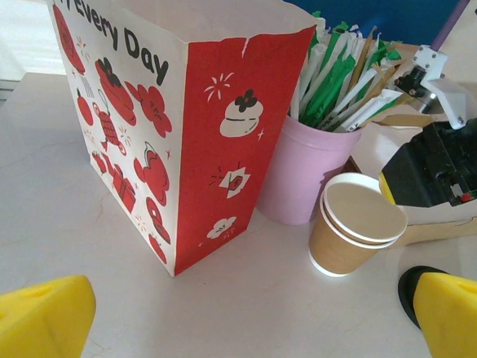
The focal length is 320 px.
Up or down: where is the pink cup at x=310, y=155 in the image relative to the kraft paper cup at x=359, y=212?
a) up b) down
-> a
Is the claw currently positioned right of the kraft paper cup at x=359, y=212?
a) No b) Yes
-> a
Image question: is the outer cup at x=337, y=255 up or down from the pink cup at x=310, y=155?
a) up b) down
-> b
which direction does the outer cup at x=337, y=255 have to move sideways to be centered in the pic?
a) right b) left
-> b
